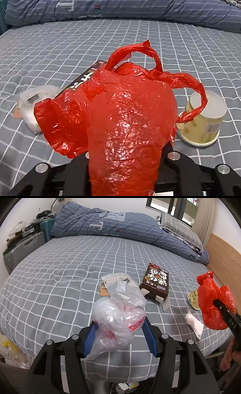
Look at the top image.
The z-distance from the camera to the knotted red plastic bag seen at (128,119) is 3 in.
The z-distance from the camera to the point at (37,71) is 18 in.
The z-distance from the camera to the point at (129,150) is 3 in.
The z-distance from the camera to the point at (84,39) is 25 in.
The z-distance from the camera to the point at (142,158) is 3 in.
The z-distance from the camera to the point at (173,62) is 19 in.
